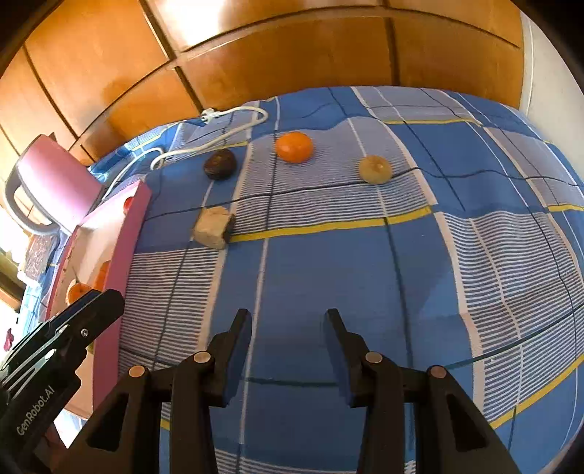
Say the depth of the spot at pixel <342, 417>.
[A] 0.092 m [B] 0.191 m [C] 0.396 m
A

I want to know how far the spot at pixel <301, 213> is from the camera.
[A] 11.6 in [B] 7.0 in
B

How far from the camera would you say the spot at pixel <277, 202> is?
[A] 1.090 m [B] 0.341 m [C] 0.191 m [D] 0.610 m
C

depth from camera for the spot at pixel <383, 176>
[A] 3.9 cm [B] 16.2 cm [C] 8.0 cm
B

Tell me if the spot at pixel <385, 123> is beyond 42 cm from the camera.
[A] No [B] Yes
A

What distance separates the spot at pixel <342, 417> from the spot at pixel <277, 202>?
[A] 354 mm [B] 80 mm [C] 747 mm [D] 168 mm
D

